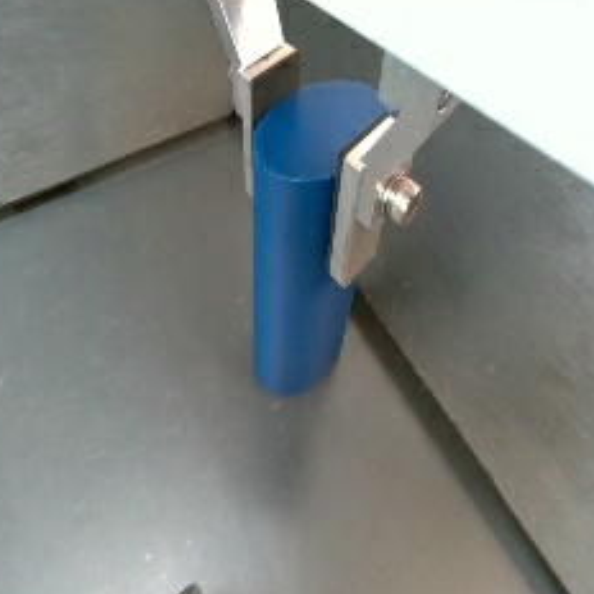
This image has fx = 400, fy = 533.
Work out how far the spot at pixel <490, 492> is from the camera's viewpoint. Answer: roughly 18.1 cm
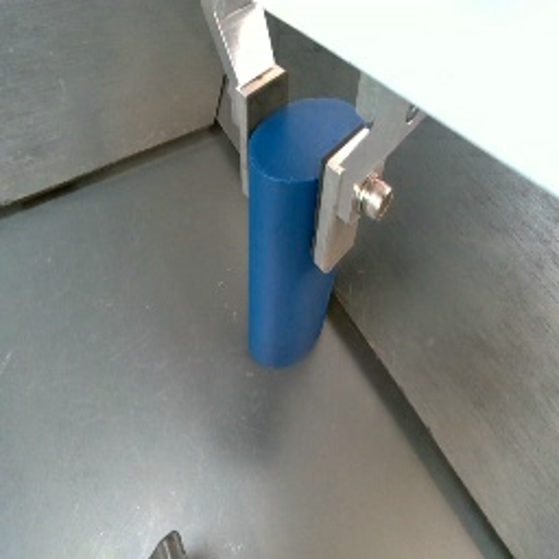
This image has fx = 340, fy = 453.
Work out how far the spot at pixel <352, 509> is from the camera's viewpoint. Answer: roughly 16.3 cm
